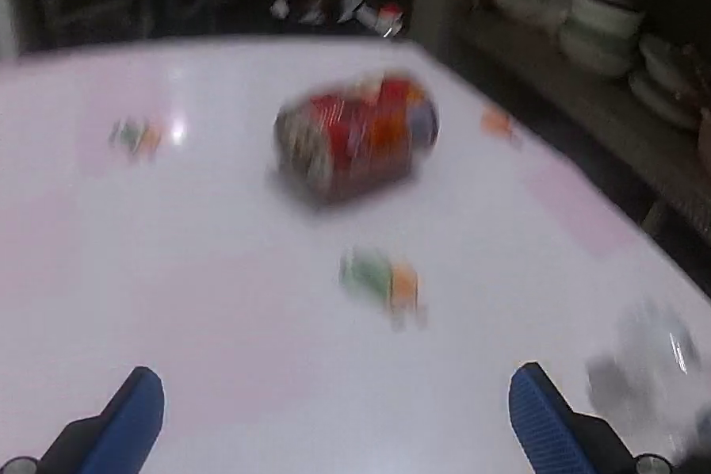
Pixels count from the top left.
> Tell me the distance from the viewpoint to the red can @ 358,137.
Looks like 26.3 centimeters.
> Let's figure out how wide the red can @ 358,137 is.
Somewhere near 6.6 centimeters.
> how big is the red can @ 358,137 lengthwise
About 10.5 centimeters.
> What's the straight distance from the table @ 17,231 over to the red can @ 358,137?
My estimate is 21.2 centimeters.
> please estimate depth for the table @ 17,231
It's about 24.9 centimeters away.
